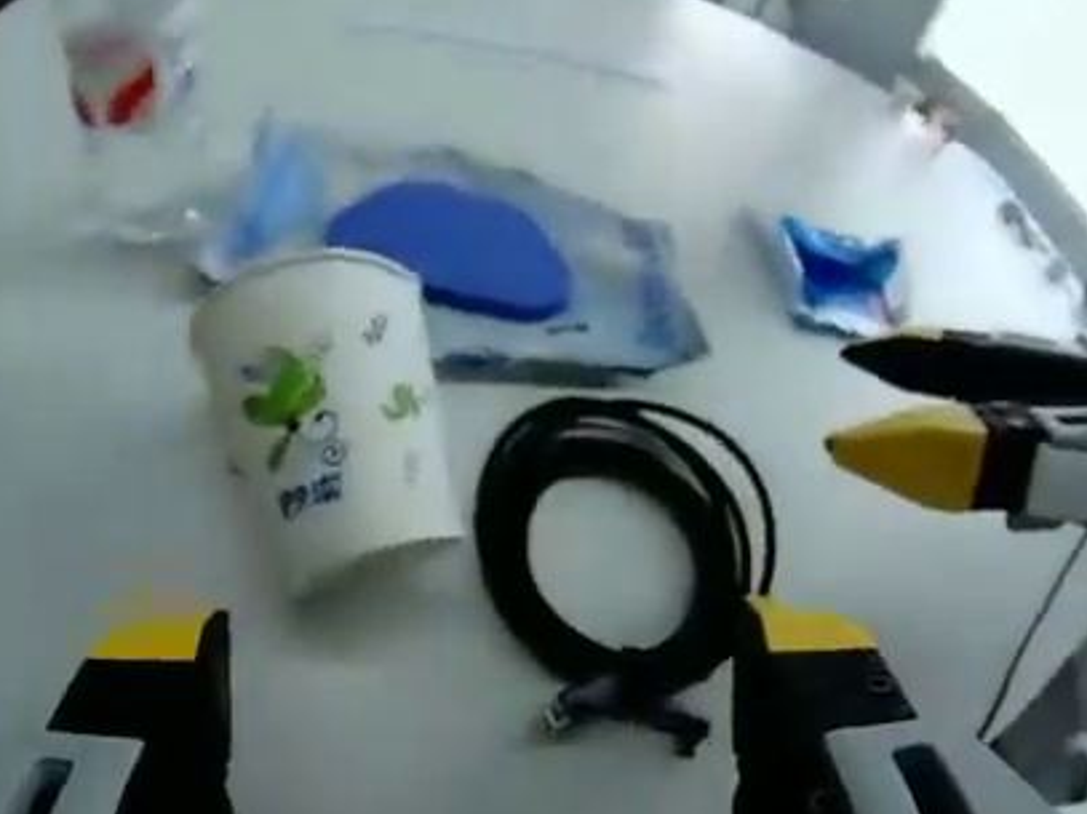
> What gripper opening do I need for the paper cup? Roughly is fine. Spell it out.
Six centimetres
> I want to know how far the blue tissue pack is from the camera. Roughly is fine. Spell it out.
Thirty-one centimetres
